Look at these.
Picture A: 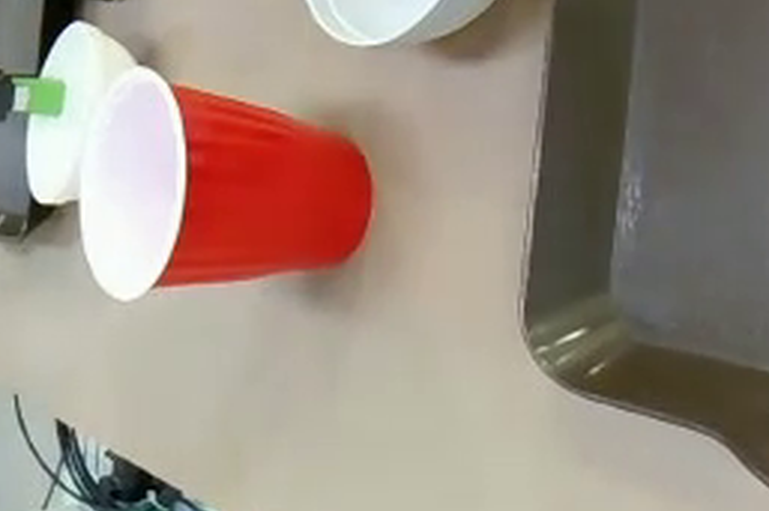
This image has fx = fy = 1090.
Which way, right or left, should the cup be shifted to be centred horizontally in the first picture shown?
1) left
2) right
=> 2)
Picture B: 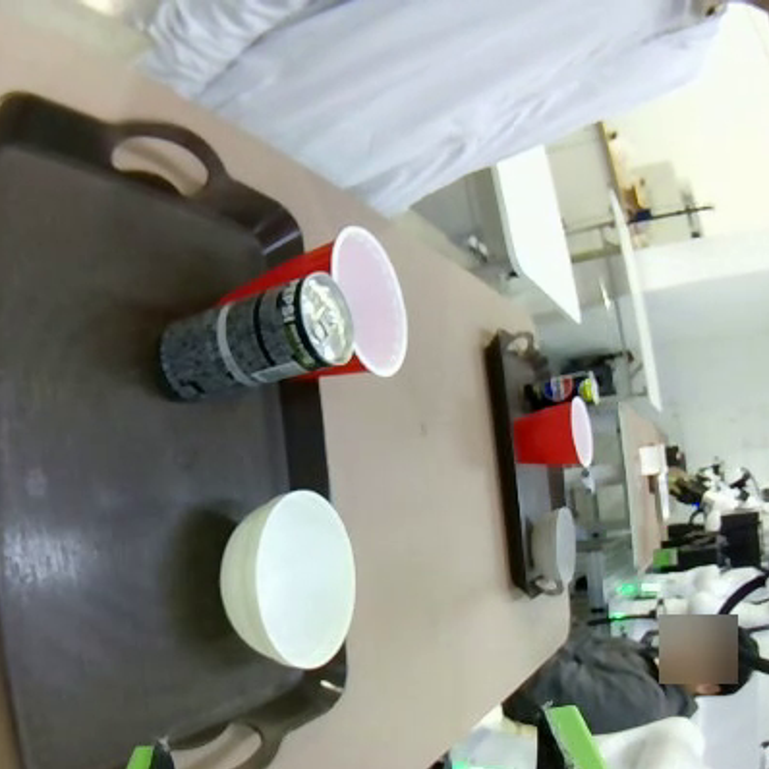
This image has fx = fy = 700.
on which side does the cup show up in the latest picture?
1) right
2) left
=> 1)
